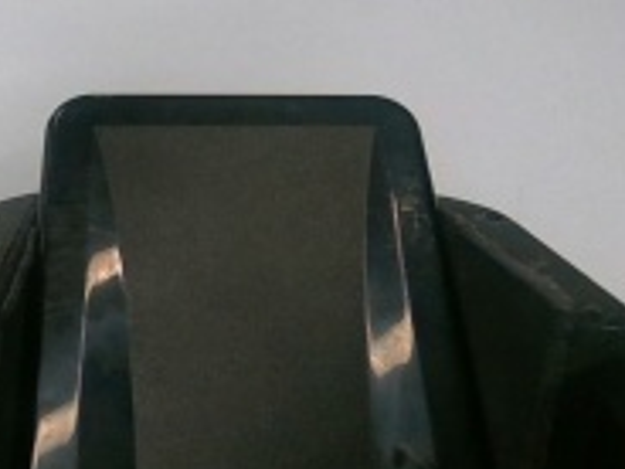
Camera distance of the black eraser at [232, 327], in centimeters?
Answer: 8.3 centimeters
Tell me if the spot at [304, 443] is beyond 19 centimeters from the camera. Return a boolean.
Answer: False
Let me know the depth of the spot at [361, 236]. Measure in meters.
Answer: 0.093 meters
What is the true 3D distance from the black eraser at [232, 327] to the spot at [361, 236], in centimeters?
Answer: 2.0 centimeters
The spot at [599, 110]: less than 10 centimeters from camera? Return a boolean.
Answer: False
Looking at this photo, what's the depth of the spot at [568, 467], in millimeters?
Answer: 80 millimeters
